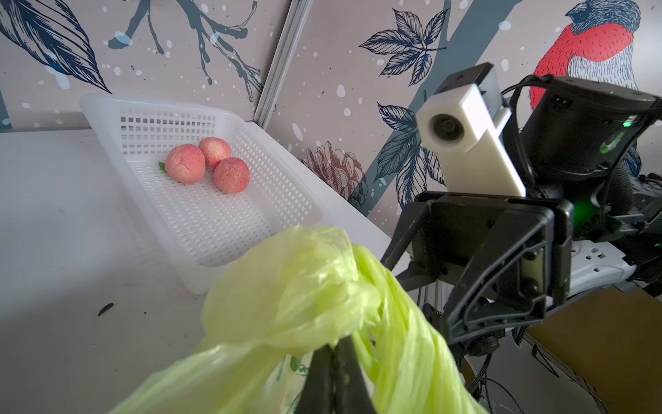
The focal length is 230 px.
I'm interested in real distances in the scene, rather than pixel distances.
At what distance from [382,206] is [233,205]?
481 millimetres

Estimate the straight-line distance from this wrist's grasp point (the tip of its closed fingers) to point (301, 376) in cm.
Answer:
2.2

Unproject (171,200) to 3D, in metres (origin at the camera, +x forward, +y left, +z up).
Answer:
(0.403, 0.274, 0.003)

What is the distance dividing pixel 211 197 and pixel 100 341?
0.257 m

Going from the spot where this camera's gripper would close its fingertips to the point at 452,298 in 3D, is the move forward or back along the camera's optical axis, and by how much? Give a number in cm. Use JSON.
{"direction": "forward", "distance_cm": 2.7}

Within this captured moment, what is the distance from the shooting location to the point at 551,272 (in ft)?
0.451

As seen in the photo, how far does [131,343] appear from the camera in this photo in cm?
25.3

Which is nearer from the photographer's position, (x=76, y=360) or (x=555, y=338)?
(x=76, y=360)

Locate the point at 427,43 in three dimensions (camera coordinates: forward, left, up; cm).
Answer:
(59.5, -25.2, 38.0)

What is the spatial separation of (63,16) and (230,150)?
30.6cm

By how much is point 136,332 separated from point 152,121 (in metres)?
0.331

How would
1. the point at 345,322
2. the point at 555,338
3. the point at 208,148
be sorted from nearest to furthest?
the point at 345,322 < the point at 208,148 < the point at 555,338

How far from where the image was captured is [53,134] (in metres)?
0.388

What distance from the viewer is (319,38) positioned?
0.706 meters

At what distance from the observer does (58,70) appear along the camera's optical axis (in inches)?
15.65

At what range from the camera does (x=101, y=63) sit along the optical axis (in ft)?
1.446

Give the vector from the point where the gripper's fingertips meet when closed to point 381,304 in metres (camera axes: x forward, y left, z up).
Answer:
(0.001, -0.022, 0.011)

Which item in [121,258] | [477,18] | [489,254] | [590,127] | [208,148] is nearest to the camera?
[489,254]

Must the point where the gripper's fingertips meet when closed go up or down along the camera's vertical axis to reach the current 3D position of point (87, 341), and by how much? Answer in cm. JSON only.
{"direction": "down", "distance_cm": 8.3}

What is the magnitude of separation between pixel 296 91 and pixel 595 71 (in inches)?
29.27

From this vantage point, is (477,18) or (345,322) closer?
(345,322)

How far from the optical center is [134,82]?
502 mm

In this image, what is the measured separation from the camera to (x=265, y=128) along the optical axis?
0.883 m

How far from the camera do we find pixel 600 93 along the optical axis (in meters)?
0.154

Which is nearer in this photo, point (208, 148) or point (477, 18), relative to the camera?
point (208, 148)

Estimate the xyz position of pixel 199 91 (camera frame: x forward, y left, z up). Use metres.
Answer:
(0.640, 0.359, 0.285)

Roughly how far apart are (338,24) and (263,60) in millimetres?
263
